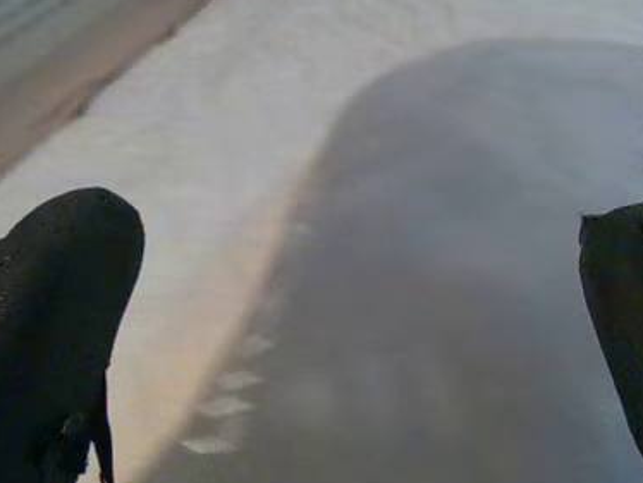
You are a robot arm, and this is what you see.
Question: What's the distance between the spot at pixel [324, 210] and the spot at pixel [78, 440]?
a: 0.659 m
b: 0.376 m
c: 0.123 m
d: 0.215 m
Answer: d

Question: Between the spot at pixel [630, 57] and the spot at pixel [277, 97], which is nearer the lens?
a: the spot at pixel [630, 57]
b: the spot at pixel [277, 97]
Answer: a

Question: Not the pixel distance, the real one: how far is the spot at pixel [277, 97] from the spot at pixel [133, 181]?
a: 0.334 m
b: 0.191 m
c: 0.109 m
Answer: b

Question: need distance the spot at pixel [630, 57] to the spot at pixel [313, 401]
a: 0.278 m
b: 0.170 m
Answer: a

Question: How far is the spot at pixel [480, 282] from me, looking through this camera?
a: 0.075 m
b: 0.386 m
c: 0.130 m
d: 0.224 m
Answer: d

